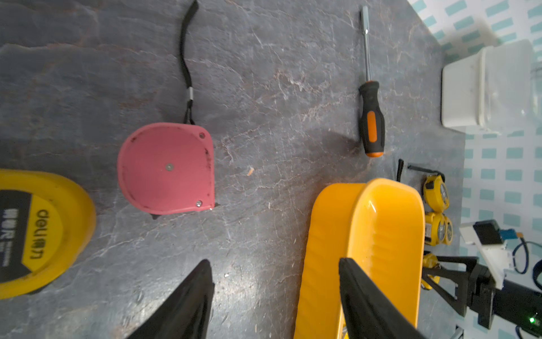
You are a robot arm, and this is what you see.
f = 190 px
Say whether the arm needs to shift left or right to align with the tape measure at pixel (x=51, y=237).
left
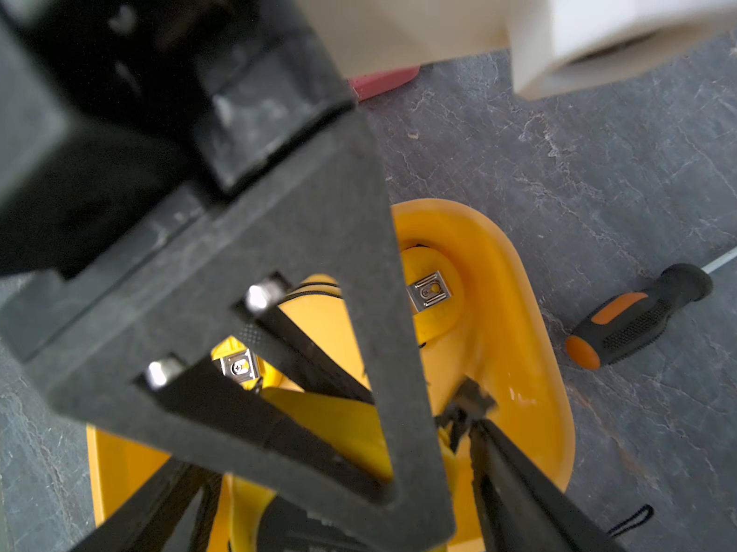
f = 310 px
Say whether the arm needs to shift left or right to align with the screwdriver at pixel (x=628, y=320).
right
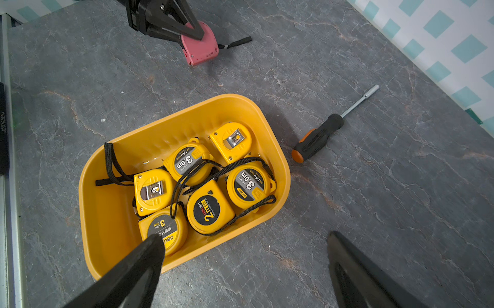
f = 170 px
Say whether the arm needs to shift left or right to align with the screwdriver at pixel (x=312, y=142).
right
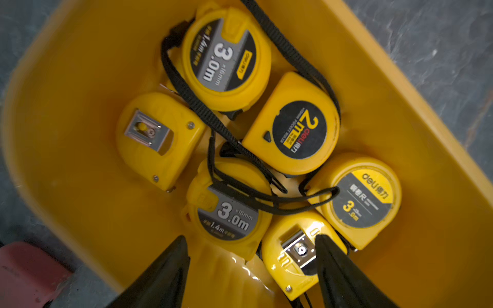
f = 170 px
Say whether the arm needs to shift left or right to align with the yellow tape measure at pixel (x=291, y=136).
right
